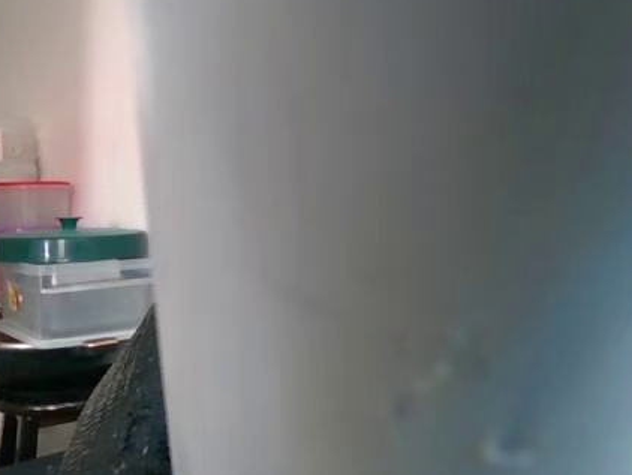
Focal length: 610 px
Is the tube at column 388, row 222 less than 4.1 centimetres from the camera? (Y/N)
N
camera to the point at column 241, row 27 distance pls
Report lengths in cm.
Approx. 6.1 centimetres
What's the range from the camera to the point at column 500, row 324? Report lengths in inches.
Approx. 2.5 inches
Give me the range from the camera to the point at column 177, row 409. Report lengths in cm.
Approx. 6.5 centimetres
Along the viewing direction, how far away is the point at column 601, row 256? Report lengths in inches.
Approx. 2.7 inches
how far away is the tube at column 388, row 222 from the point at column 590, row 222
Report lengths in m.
Approx. 0.023 metres
